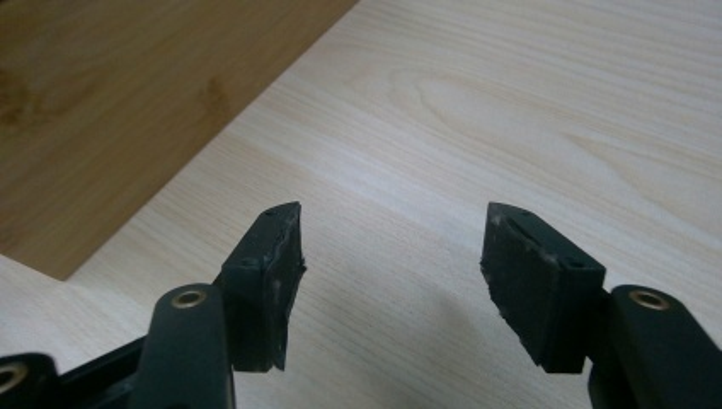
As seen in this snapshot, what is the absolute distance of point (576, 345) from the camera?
69mm

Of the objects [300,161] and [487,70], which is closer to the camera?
[300,161]

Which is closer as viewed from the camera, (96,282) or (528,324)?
(528,324)

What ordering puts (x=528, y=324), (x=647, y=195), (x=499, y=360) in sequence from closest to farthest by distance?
(x=528, y=324) < (x=499, y=360) < (x=647, y=195)

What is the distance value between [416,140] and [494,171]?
0.03m

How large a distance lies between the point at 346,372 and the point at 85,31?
120 mm

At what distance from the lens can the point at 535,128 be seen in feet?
0.52

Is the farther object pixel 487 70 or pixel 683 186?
pixel 487 70

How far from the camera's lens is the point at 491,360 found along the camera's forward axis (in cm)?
11.0

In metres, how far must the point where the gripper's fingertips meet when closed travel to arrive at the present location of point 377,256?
0.02

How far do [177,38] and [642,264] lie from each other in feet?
0.57

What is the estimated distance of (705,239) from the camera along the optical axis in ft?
0.42

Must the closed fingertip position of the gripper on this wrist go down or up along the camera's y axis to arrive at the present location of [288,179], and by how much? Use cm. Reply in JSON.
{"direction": "up", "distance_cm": 1.8}

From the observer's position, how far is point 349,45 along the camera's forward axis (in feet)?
0.62

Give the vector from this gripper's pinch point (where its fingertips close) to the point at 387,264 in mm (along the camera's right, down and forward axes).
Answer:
(0, 12, 15)

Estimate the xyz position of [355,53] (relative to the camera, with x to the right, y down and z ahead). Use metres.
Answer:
(-0.002, -0.077, 0.186)

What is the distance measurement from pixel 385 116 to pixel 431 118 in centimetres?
2.0

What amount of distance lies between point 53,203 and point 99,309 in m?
0.04

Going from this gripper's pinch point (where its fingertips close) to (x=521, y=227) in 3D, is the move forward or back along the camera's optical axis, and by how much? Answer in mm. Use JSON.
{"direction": "back", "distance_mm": 32}

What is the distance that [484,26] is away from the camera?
19.5 centimetres

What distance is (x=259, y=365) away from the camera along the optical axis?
70 mm

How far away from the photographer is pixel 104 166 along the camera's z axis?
0.394ft

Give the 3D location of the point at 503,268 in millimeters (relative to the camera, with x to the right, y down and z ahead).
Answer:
(33, 15, 86)

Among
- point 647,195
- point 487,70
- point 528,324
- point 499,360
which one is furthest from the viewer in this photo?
point 487,70

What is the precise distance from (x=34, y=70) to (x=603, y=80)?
0.21 meters

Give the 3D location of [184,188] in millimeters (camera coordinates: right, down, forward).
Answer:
(-69, -7, 145)

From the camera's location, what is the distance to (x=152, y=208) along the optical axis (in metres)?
0.14
